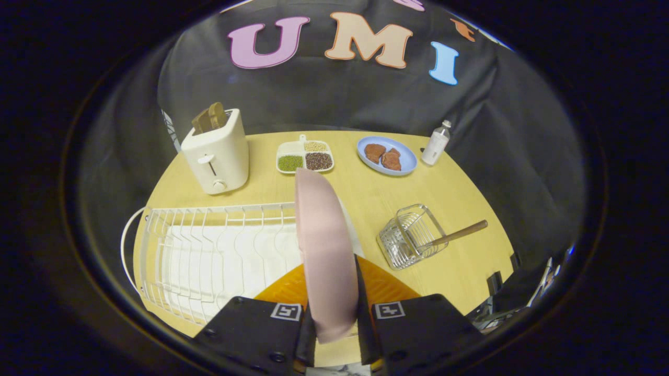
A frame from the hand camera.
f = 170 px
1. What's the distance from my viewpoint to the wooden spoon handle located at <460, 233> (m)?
0.217
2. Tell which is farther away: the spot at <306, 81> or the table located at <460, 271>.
spot at <306, 81>
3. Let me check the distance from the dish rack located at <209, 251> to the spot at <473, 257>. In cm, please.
63.1
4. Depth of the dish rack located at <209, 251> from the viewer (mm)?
253
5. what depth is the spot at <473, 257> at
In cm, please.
32.1
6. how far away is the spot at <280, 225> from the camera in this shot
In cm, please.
32.0
